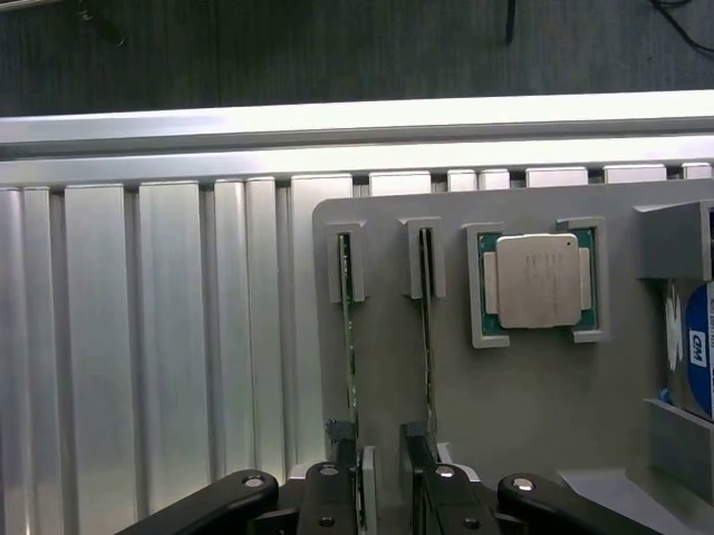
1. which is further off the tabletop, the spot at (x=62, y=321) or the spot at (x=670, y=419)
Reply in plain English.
The spot at (x=670, y=419) is higher.
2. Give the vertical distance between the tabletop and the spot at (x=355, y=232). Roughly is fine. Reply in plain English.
It's 0.03 meters up.
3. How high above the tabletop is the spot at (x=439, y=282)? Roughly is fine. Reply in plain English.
Its height is 0.03 meters.
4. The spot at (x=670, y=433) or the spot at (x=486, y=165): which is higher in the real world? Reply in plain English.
It's the spot at (x=670, y=433).
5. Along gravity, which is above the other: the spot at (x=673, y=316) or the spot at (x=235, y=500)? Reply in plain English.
It's the spot at (x=235, y=500).
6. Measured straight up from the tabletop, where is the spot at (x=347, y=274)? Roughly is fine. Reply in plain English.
Its height is 0.03 meters.
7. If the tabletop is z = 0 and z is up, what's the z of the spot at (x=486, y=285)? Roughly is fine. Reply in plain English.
Its height is 0.02 meters.
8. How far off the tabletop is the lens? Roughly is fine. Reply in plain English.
It's 0.23 meters up.
